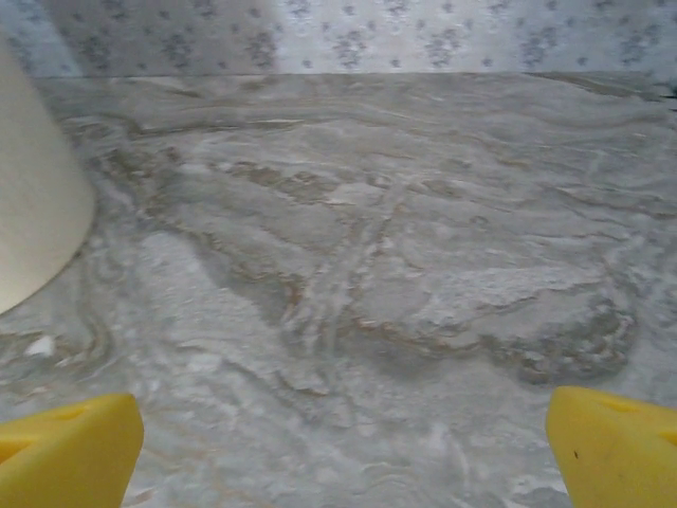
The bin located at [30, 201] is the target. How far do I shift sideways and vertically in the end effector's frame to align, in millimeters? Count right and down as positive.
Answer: -243, 27
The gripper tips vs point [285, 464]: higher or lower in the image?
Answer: higher
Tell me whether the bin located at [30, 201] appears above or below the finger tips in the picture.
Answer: above
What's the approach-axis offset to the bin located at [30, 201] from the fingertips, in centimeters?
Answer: 24.0
